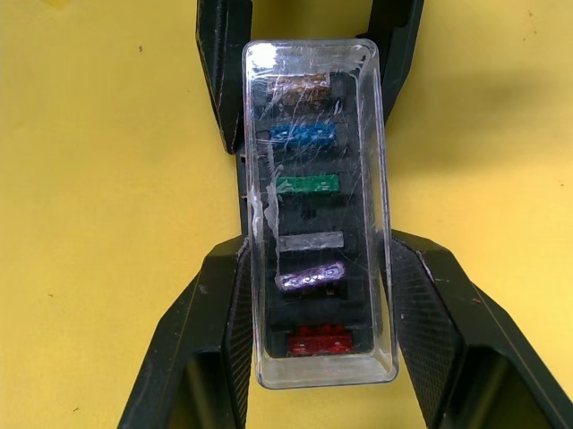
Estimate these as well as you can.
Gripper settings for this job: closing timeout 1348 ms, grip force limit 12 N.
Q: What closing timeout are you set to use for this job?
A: The closing timeout is set to 1348 ms.
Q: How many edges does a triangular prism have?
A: Nine edges
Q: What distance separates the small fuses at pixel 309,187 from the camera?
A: 9.8 centimetres
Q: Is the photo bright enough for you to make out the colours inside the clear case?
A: Yes, the light is good enough to tell the different colours apart.
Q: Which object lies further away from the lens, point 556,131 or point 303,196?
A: point 556,131
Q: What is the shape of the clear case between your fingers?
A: A long rectangle with rounded corners
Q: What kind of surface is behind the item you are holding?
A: It is a plain yellow surface with a few small dark specks.
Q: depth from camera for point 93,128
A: 12.8 centimetres
